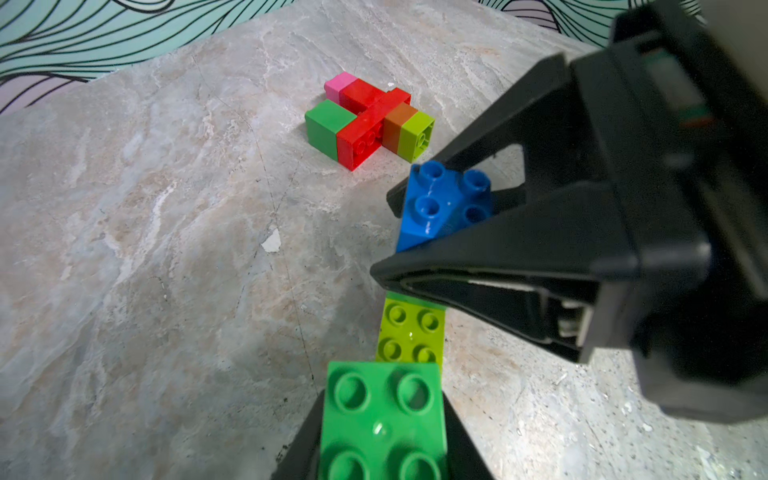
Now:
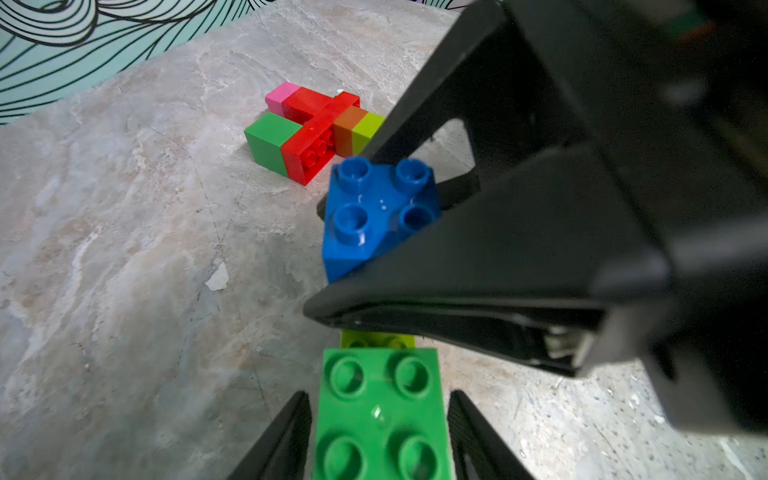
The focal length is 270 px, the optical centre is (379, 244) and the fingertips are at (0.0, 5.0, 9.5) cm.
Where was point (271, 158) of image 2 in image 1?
[324, 142]
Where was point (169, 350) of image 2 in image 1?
[230, 295]
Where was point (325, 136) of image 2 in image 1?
[376, 128]
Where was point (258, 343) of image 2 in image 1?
[303, 302]
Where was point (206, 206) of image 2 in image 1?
[264, 177]
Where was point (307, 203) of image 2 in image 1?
[352, 188]
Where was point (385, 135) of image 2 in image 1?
[457, 147]
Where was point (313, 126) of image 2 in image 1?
[366, 117]
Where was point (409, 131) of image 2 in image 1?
[477, 148]
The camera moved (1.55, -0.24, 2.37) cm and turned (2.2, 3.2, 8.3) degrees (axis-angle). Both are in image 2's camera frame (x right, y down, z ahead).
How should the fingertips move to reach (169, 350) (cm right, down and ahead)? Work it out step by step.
Match in image 1: (230, 295)
Lens distortion: small
Without the rotation = (230, 295) rotated by (-2.2, -3.2, -8.3) degrees = (218, 331)
Disparity in x = 218 − 169 = 49 px
Pixels from centre = 218 − 379 = -161 px
Depth = (focal length × move right − pixels from centre × move ahead) / disparity = (270 × 1.55 − (-161) × 2.37) / 49 = (418.5 − (-381.57)) / 49 = 800.07 / 49 = 16.3 cm
Right of the camera ≈ -12.7 cm
Down from the camera ≈ 6.0 cm
Offset = (right, down, depth) − fingertips = (-12.7, 6.0, 16.3) − (0.0, 5.0, 9.5) = (-12.7, 1.0, 6.8) cm
Is that point where the fingertips would close? no
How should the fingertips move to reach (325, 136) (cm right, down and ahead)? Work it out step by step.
Match in image 1: (376, 128)
Lens distortion: small
Without the rotation = (376, 128) rotated by (-2.2, -3.2, -8.3) degrees = (345, 142)
Disparity in x = 345 − 325 = 20 px
Pixels from centre = 345 − 379 = -34 px
Depth = (focal length × move right − pixels from centre × move ahead) / disparity = (270 × 1.55 − (-34) × 2.37) / 20 = (418.5 − (-80.58)) / 20 = 499.08 / 20 = 25.0 cm
Right of the camera ≈ -4.9 cm
Down from the camera ≈ -9.4 cm
Offset = (right, down, depth) − fingertips = (-4.9, -9.4, 25.0) − (0.0, 5.0, 9.5) = (-4.9, -14.4, 15.5) cm
Is that point where the fingertips would close? no
